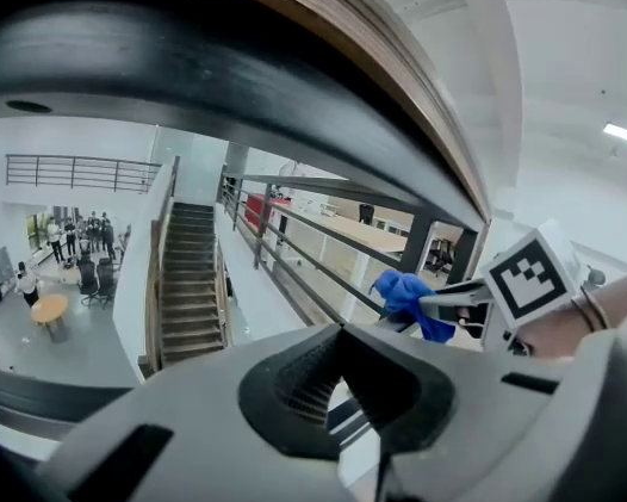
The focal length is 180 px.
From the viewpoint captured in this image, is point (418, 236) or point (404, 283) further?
point (418, 236)

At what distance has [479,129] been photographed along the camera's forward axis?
7.278 feet

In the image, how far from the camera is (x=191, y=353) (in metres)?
3.008

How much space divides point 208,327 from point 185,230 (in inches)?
100.44

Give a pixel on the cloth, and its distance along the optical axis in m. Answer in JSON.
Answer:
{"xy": [405, 297], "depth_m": 0.252}

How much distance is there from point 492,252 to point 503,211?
2.779ft

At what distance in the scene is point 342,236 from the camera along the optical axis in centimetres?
76.9

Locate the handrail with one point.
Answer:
(347, 39)

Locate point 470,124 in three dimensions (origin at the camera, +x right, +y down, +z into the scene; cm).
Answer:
(307.8, -252.4, 227.7)

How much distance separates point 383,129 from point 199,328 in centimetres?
437.3

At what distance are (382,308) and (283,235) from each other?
0.883m

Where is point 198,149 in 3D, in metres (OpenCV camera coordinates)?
(-4.467, -3.689, 5.761)

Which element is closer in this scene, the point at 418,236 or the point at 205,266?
the point at 418,236

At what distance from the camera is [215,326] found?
3.548m

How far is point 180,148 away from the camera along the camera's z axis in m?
5.409

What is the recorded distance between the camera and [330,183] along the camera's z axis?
2.663 ft

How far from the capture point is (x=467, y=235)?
368mm

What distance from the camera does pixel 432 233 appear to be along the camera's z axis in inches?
19.12
